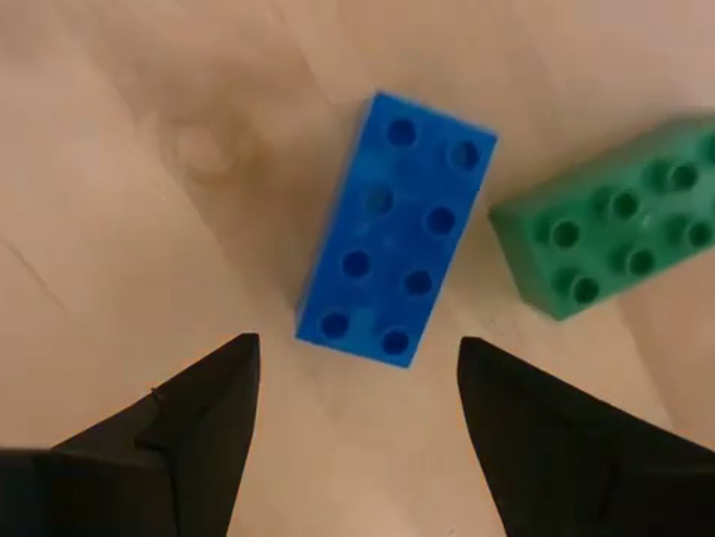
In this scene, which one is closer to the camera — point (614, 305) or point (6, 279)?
point (6, 279)

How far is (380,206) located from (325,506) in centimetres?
10.3

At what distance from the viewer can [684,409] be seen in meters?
0.173

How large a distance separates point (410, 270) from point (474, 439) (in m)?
0.044

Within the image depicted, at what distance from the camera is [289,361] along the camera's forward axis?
14.7 cm

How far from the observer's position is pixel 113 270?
5.26 inches

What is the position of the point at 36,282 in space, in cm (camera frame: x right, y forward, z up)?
(-9.3, 13.1, -0.4)

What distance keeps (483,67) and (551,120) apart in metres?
0.026

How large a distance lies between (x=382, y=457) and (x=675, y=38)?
0.155 meters

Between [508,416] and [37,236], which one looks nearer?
[508,416]

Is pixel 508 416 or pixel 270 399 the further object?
pixel 270 399

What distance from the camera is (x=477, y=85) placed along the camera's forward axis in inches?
5.57

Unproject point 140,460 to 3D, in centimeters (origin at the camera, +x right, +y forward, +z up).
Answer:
(-2.5, 5.4, -2.2)

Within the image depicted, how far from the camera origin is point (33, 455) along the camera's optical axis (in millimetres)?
33

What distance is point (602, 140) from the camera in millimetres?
151

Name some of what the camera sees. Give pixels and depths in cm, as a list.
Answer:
- blue block (398, 227): 12.2 cm
- green block (633, 211): 13.4 cm

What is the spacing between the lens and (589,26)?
14.3 cm

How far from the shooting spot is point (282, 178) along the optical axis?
0.137 m
